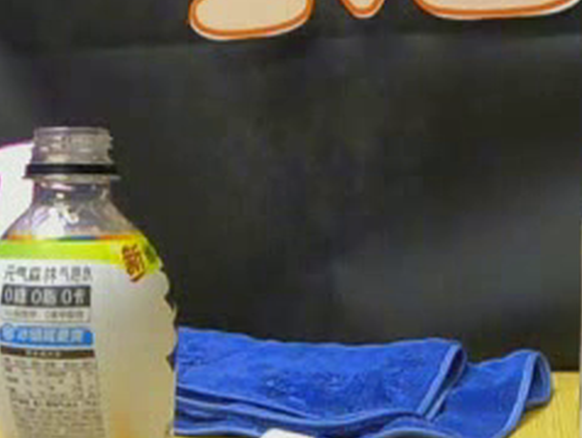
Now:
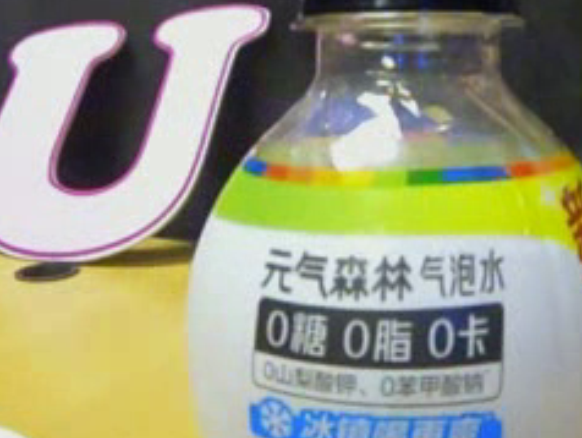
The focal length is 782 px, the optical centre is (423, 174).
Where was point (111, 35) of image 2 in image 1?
out of view
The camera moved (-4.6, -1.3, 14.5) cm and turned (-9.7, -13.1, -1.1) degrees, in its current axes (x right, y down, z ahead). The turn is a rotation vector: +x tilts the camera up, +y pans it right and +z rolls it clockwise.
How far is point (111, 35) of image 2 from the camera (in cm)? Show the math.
In image 1: out of view, so can't triangulate
Depth ≈ 76.1 cm
